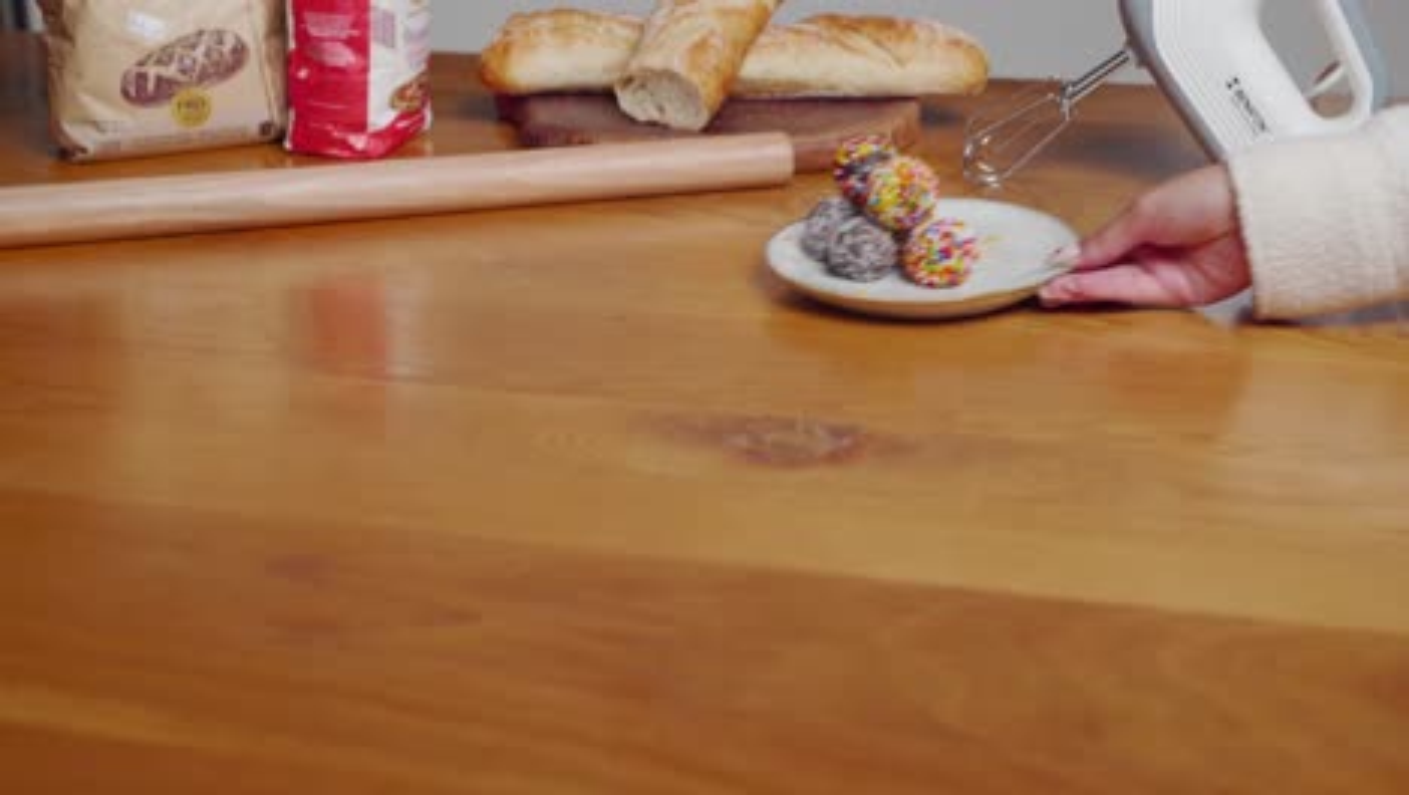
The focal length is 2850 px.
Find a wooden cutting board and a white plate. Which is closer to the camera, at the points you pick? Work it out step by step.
Wooden cutting board: pixel (733, 118), depth ≈ 200.0 cm
White plate: pixel (910, 299), depth ≈ 165.2 cm
Compare the depths: 165.2 < 200.0
Closer to the camera: white plate
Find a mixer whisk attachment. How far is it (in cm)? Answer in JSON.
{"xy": [1028, 121], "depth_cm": 205.7}
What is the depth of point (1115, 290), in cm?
168.8
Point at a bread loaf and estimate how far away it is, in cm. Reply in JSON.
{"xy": [766, 64], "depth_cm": 201.3}
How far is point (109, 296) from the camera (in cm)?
169.1
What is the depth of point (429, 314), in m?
1.671
